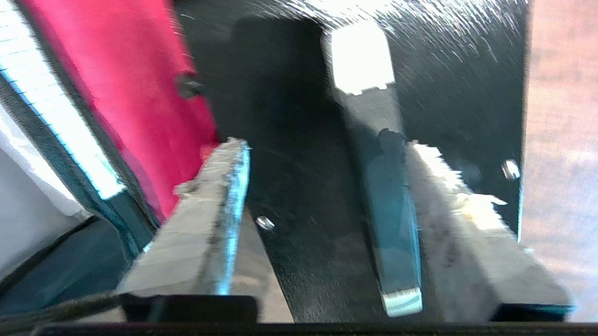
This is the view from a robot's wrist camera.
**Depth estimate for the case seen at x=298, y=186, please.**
18.4 centimetres

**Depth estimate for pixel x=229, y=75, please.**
15.6 centimetres

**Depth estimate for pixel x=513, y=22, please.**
15.1 centimetres

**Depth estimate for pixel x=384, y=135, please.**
15.5 centimetres

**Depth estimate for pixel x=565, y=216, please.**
36.2 centimetres

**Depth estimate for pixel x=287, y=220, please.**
19.4 centimetres

